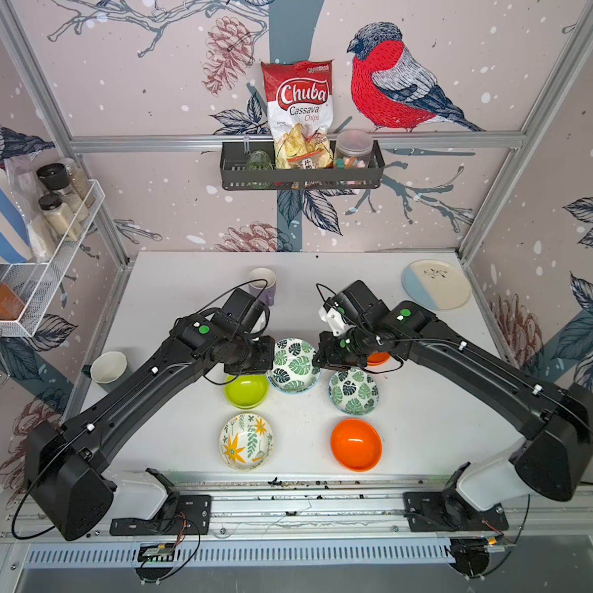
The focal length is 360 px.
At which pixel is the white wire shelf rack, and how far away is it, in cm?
(30, 280), 75.7 cm
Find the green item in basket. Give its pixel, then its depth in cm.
(254, 163), 93.4 cm
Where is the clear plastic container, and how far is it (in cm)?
(354, 147), 83.0 cm
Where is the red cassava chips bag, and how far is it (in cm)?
(299, 95), 80.4 cm
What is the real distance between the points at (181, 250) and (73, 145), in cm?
44.3
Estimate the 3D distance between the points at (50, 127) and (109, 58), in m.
0.232
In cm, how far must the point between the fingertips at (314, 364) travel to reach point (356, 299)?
22.8
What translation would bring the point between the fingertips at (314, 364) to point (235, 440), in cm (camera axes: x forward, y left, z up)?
6.3, 17.6, -19.1
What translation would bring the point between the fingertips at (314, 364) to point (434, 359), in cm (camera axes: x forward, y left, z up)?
-25.4, -14.6, 6.3
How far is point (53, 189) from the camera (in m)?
0.809
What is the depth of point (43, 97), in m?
0.835
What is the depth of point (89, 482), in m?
0.399
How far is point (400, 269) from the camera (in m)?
1.193
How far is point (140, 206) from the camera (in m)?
1.109
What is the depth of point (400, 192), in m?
1.135
